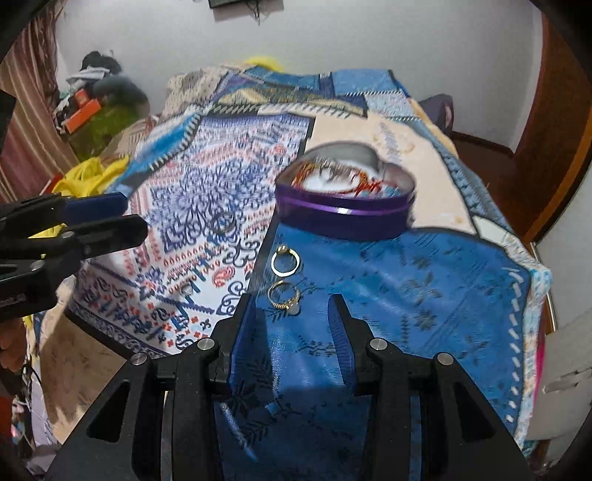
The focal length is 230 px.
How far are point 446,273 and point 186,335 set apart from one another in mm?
162

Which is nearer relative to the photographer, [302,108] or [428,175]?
[428,175]

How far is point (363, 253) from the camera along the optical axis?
5.55 inches

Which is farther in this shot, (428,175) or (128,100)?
(128,100)

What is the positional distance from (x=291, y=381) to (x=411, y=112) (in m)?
0.615

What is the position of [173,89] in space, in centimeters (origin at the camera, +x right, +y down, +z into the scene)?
(-36.2, -48.9, 52.9)

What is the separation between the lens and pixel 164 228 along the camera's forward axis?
170 mm

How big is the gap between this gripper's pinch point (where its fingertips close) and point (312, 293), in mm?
16

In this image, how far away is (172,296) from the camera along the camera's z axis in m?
0.142

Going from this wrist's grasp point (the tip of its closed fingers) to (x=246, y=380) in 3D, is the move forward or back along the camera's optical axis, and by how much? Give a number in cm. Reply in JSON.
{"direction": "back", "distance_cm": 2.6}

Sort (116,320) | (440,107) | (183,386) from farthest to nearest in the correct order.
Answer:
(440,107), (116,320), (183,386)

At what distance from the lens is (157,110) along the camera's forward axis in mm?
1317

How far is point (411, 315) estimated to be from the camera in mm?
109

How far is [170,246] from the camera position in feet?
0.531

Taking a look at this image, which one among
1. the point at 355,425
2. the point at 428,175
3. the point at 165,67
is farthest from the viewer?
the point at 165,67

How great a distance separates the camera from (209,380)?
0.063m

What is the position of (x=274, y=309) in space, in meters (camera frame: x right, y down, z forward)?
(-0.008, 0.038, 0.131)

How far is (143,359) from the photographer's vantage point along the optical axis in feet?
0.205

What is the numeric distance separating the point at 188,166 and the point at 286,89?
226mm

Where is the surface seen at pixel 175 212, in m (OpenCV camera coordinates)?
(-0.103, -0.030, 0.191)

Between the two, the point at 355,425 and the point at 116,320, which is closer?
the point at 355,425

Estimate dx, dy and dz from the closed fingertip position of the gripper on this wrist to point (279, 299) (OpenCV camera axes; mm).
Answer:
(-6, -3, 6)

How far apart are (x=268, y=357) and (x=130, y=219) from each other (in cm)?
10.6

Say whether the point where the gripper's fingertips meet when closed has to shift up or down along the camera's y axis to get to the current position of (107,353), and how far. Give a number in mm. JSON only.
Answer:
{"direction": "down", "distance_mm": 33}

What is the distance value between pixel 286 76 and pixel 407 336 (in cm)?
88.4

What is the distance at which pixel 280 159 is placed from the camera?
23.6cm

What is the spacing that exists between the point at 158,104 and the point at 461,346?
1950mm
